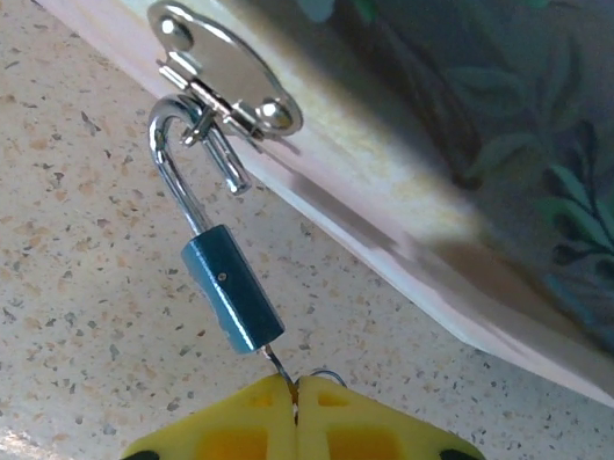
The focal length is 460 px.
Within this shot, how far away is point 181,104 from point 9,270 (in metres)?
0.077

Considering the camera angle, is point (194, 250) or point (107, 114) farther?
point (107, 114)

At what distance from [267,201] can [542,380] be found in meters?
0.123

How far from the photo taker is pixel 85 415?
4.88 inches

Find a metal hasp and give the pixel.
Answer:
[222, 80]

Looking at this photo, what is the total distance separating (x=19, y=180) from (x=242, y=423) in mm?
91

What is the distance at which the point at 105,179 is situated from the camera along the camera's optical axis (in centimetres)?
12.3

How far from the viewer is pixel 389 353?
0.151 meters

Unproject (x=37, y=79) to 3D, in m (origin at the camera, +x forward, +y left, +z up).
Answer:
(0.117, 0.071, 0.040)

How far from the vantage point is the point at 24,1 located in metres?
0.116

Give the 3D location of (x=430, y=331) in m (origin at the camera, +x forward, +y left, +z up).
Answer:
(0.155, -0.042, -0.035)

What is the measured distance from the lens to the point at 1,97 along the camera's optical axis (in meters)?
0.115

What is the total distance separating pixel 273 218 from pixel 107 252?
0.048 metres

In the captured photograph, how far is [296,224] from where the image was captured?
14.0cm

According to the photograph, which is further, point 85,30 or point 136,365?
point 136,365

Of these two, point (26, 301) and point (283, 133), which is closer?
point (283, 133)

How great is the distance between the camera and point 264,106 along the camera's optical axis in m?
0.063

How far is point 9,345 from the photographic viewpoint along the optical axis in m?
0.118
